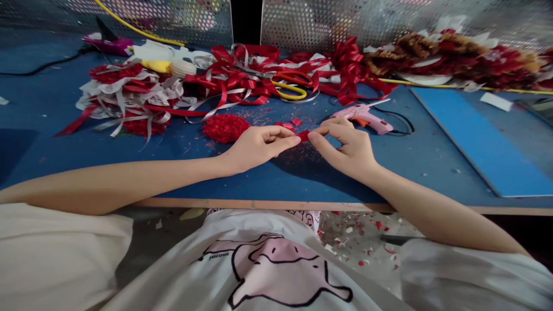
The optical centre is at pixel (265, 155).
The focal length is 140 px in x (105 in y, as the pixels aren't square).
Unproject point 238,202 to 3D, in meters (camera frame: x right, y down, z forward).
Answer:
(-0.044, 0.101, 0.220)

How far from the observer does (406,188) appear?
0.196 meters

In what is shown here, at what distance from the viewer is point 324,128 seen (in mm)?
201

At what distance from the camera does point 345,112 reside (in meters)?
0.299

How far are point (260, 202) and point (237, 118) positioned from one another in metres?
0.215

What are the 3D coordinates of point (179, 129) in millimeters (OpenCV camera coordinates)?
(-171, -69, 272)

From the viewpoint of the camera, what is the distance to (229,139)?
0.258 meters

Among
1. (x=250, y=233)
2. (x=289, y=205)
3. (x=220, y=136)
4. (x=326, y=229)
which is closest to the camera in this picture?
(x=289, y=205)

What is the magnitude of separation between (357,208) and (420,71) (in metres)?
0.545

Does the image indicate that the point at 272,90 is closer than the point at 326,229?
Yes

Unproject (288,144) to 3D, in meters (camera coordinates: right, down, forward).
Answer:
(0.031, -0.019, 0.182)

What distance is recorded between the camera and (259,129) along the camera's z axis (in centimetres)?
19.7

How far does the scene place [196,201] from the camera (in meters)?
0.217

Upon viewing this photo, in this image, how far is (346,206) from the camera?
0.232 m

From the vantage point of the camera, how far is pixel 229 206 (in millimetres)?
216

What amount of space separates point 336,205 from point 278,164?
5.20 inches

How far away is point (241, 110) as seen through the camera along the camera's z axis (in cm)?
30.8

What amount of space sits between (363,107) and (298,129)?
173 millimetres

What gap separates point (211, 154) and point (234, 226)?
0.254 meters

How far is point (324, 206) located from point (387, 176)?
111 mm

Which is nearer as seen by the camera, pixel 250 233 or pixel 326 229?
pixel 250 233

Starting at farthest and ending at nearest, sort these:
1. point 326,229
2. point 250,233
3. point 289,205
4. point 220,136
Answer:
point 326,229 > point 250,233 > point 220,136 > point 289,205
